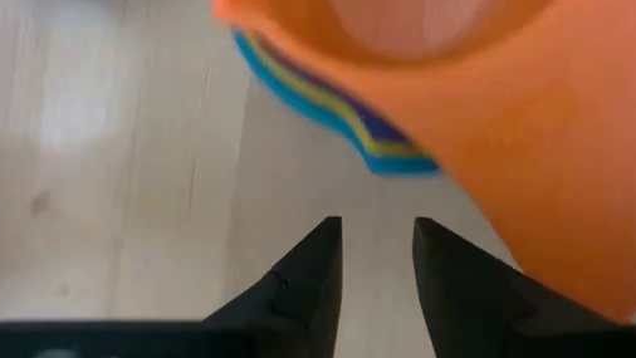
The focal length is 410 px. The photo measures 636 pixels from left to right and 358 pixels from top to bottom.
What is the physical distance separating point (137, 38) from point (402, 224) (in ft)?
0.41

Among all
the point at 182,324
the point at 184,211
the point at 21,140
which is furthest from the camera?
the point at 21,140

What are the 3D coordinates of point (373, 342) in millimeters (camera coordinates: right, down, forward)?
(20, 57, 144)

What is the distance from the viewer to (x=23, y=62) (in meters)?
0.18

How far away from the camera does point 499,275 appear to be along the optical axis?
0.221ft

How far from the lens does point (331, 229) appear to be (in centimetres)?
8.9

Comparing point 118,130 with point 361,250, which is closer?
point 361,250

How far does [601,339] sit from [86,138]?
0.608 ft

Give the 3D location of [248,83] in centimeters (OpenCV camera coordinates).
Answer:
(-2.6, -3.5, 15.0)

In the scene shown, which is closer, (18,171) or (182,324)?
(182,324)

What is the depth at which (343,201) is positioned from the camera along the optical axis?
0.14 meters

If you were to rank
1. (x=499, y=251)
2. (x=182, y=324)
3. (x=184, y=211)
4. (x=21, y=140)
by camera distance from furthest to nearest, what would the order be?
(x=21, y=140), (x=184, y=211), (x=499, y=251), (x=182, y=324)

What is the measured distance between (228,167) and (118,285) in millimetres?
70

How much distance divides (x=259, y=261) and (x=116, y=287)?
66mm

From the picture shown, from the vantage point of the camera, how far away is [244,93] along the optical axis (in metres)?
0.15

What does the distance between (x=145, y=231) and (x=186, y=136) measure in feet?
0.14

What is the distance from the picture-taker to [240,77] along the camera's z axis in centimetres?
15.1

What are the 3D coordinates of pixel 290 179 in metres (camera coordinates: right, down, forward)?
(-0.010, 0.000, 0.148)

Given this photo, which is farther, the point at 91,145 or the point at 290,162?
the point at 91,145

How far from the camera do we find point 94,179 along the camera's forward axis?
0.567ft

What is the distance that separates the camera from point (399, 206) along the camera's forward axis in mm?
138

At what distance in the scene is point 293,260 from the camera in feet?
0.24

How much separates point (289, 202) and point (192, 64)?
65 mm
